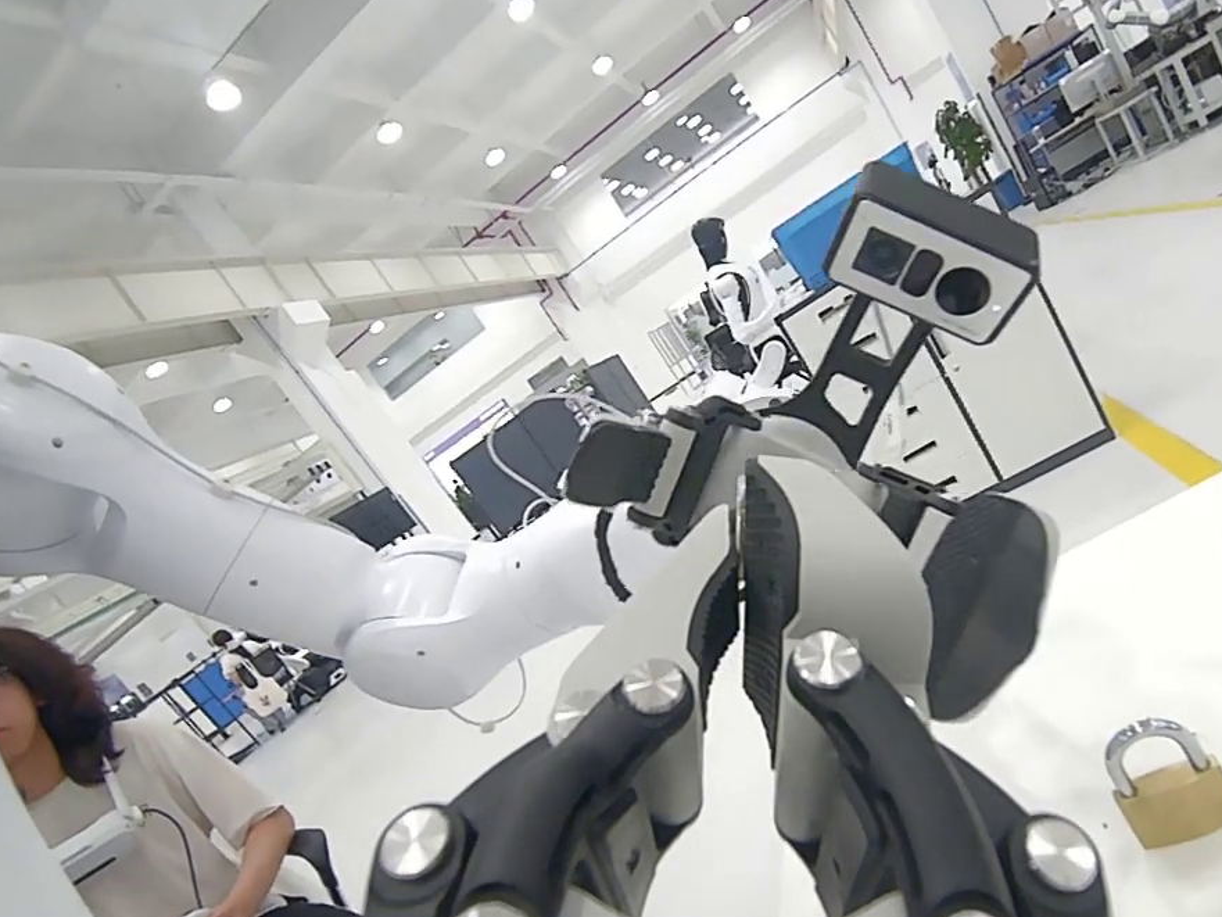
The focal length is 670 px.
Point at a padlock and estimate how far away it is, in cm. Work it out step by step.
Pixel: (1185, 799)
Opposite edges: (1120, 805), (1212, 759)
Size in pixels = √((1212 - 1120)² + (805 - 759)²) = 103 px
Physical size ≈ 4.0 cm
Distance from the camera = focal length × physical size / size in pixels = 670 × 4.0 / 103 = 26.0 cm
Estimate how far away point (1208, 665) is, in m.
0.34
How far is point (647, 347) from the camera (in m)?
5.80
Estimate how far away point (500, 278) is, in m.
6.09
